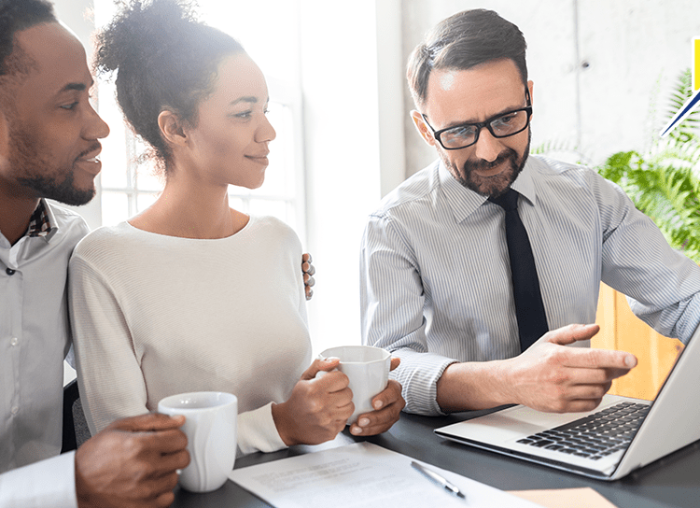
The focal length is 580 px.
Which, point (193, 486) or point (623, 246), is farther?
point (623, 246)

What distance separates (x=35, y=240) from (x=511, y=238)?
0.78m

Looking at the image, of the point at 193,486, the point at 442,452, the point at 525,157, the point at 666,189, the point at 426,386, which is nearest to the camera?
the point at 193,486

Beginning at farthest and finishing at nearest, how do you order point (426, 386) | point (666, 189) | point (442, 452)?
1. point (666, 189)
2. point (426, 386)
3. point (442, 452)

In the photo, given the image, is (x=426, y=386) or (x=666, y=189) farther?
(x=666, y=189)

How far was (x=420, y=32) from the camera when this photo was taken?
45.7 inches

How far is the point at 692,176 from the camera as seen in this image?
4.87 feet

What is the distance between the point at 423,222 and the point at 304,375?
0.50 meters

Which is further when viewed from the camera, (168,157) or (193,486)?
(168,157)

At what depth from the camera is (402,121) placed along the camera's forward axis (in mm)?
1220

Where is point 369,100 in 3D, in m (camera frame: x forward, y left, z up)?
(1.20, -0.04, 0.31)

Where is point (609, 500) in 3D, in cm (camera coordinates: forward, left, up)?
(53, -24, -23)

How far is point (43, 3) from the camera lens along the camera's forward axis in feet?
2.36

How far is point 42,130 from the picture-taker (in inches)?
26.6

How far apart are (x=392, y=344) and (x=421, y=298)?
12cm

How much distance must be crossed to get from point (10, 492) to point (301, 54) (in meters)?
1.01

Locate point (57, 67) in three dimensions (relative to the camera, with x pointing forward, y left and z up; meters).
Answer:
(0.68, 0.34, 0.22)

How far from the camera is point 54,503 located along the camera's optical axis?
1.70 feet

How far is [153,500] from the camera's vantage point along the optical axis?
21.1 inches

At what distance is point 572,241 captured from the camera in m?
1.18

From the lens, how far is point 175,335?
30.1 inches

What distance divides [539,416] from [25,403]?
0.65 meters

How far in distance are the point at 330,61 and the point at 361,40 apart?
0.09m
